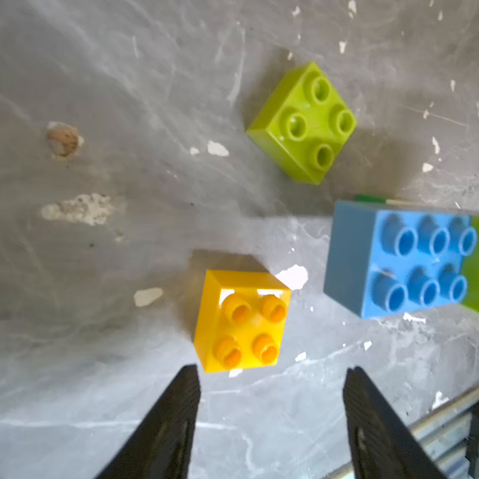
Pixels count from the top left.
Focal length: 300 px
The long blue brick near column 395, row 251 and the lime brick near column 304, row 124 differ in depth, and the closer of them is the long blue brick.
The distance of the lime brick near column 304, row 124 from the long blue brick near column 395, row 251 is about 0.052 metres.
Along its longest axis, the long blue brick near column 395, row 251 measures 0.049 metres.
